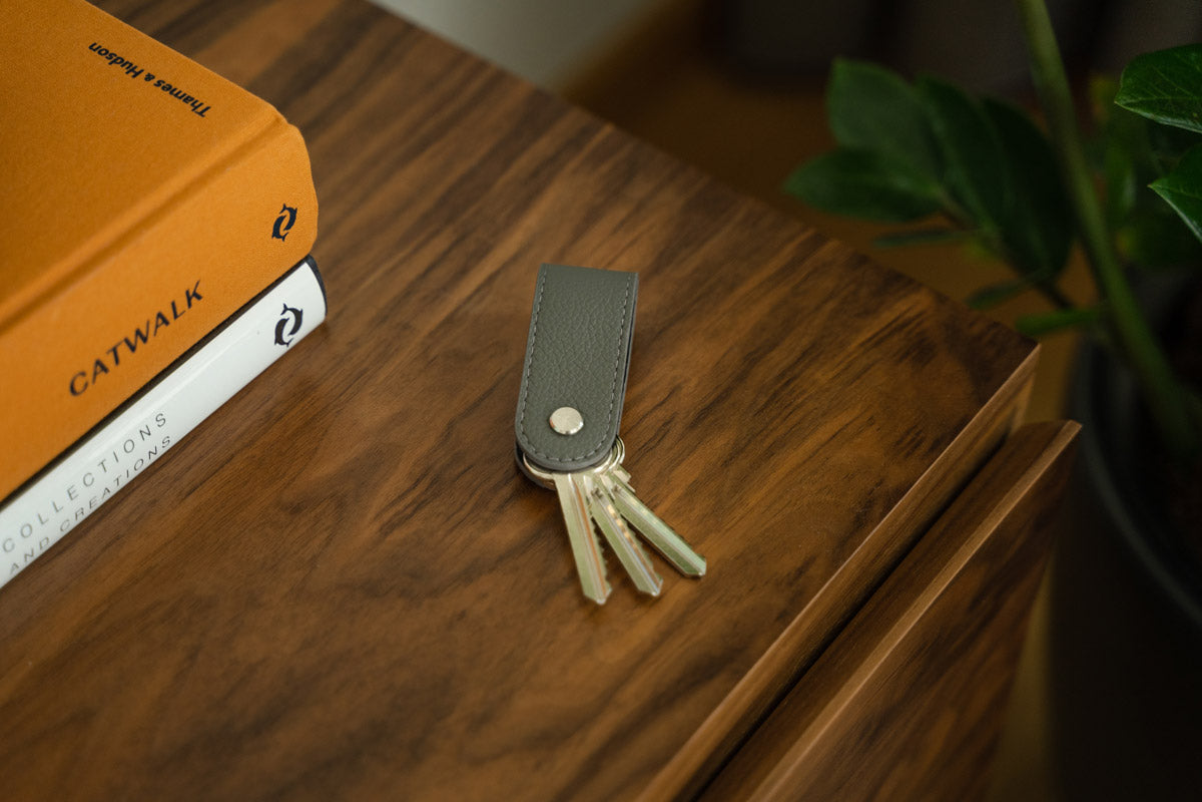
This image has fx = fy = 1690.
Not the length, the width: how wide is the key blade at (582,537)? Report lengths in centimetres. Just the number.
0.8
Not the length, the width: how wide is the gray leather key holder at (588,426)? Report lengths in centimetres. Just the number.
3.3
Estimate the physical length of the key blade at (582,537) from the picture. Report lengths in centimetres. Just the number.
4.2
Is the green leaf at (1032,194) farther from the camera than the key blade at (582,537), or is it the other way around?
green leaf
